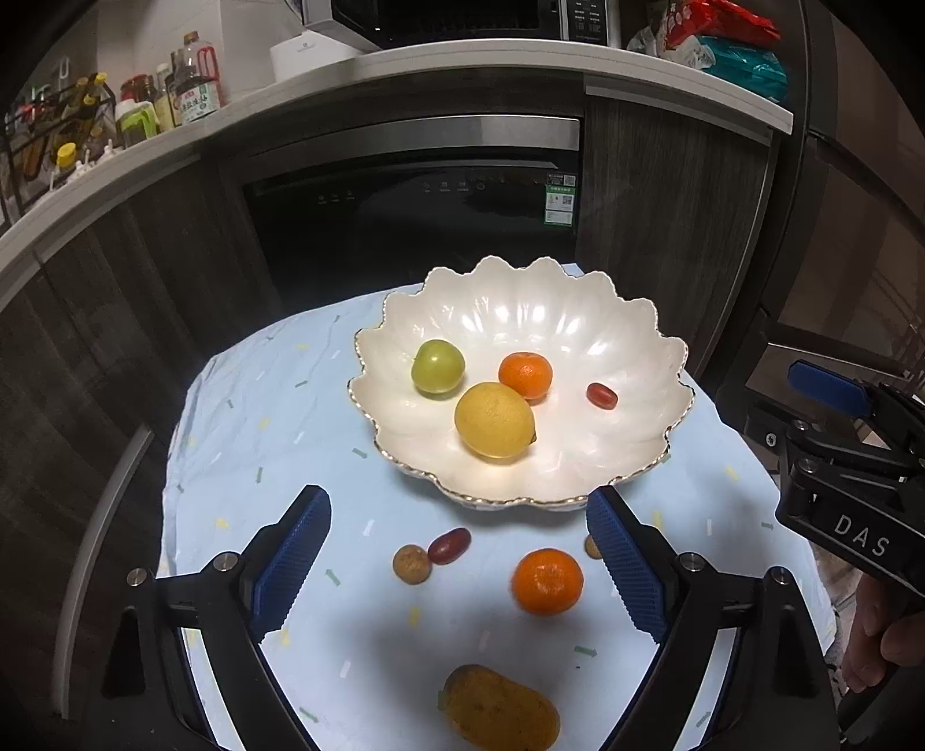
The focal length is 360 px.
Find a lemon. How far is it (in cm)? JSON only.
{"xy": [492, 418], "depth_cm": 25.0}
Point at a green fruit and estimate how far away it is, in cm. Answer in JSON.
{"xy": [438, 368], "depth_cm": 30.0}
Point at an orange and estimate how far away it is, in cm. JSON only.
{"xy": [547, 582], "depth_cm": 18.6}
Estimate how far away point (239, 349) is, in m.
0.406
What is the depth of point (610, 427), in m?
0.284
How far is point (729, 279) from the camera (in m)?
0.472
